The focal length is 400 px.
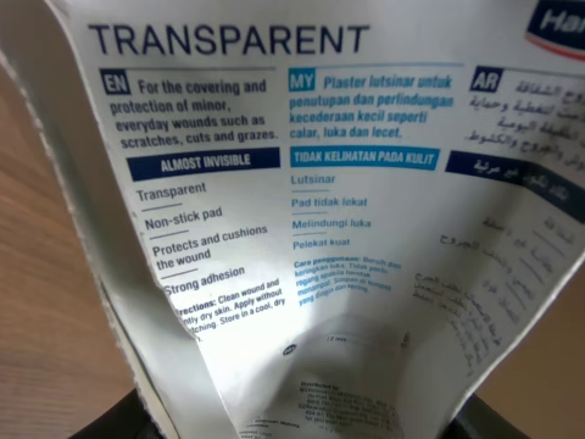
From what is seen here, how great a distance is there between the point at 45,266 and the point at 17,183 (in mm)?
53

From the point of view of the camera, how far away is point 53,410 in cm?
22.5

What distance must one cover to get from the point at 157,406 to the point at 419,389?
0.048m

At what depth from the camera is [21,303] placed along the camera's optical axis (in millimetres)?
224

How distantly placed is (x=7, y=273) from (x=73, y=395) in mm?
82

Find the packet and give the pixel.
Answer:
(319,209)

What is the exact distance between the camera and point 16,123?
9.86 inches

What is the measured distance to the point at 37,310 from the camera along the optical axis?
0.231 metres

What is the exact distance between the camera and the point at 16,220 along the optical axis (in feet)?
0.771

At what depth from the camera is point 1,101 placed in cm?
24.6

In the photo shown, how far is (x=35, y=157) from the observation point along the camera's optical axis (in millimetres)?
258

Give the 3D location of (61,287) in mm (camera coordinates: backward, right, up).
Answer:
(-250, -144, -42)

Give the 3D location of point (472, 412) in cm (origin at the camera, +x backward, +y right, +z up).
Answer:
(-6.1, 2.8, -3.0)

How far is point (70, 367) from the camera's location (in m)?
0.241
